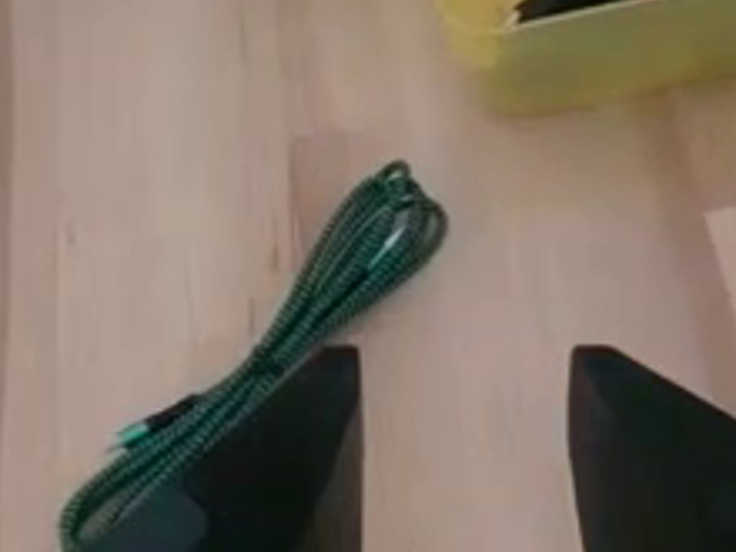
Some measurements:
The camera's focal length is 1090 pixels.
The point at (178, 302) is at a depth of 15 in.
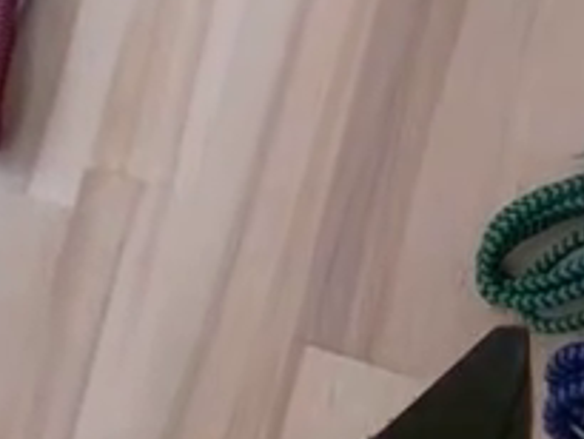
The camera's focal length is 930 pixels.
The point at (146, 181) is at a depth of 11 in.
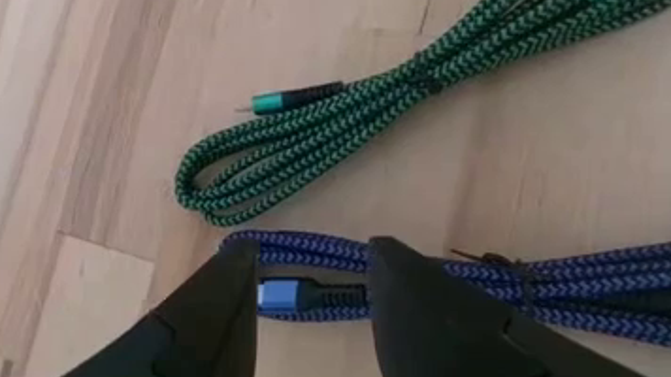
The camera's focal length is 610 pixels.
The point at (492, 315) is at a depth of 3 in.
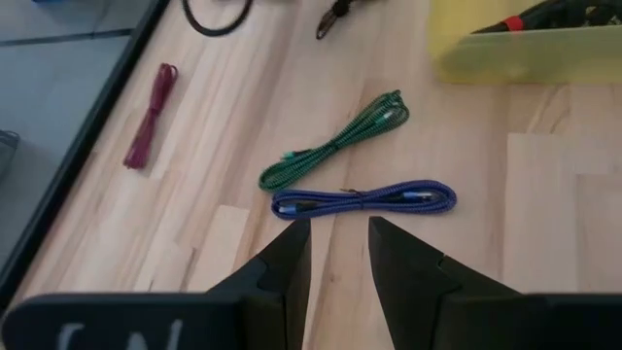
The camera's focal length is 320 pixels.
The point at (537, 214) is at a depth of 10 in.
